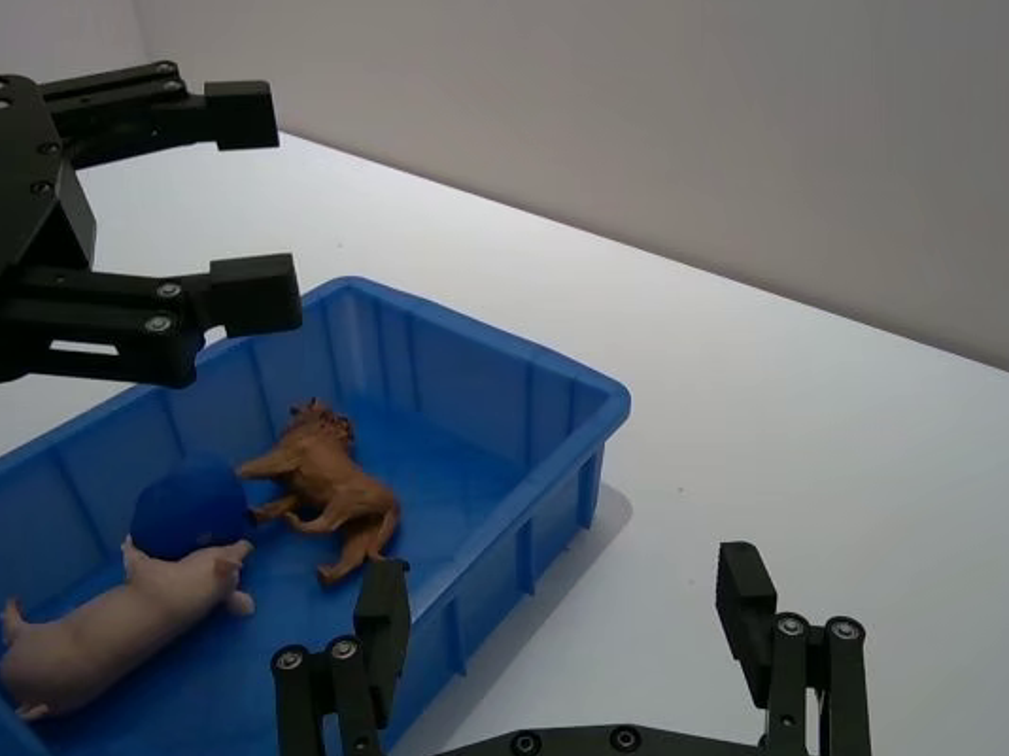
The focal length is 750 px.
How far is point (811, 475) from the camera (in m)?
0.389
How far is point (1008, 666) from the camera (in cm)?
30.4
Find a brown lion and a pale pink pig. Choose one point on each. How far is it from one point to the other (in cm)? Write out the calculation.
Brown lion: pixel (331, 477), depth ≈ 34.1 cm
Pale pink pig: pixel (119, 622), depth ≈ 27.1 cm
Difference across the image ≈ 7.4 cm
Depth difference = 34.1 − 27.1 = 7.0 cm
Distance = √(difference across the image² + depth difference²) = √(7.4² + 7.0²) = 10.2 cm
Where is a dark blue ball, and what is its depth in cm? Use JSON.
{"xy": [186, 507], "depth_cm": 30.6}
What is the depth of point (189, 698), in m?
0.280
